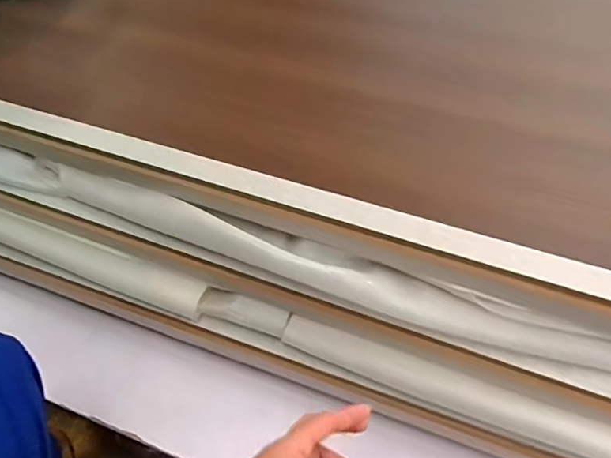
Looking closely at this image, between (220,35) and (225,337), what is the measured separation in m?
0.558

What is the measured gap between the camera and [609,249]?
77.0 cm

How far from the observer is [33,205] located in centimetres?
86.5

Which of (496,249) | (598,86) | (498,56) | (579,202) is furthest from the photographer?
(498,56)

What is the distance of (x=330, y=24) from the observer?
3.506 ft

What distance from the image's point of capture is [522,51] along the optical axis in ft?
3.431

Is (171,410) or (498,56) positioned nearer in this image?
(171,410)

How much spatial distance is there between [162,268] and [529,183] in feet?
1.907

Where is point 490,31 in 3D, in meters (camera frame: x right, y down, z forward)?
(0.366, -0.406, 1.100)

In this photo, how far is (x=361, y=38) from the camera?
106.3cm

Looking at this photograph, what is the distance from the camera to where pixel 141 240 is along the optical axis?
793 mm

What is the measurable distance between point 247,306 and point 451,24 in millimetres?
781

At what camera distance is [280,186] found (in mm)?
691

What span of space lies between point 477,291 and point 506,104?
16.59 inches

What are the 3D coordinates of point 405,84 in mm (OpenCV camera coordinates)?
(177, -269, 977)

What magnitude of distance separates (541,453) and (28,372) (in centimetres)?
63.6

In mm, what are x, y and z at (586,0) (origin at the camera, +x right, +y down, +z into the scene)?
(540, -453, 1089)

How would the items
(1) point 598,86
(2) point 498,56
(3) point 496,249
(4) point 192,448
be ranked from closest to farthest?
(3) point 496,249 < (4) point 192,448 < (1) point 598,86 < (2) point 498,56

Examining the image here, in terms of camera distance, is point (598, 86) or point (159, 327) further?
point (598, 86)

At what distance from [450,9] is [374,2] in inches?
6.72

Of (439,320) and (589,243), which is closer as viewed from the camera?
(439,320)

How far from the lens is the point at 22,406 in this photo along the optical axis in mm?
517

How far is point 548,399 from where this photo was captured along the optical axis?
70.2cm
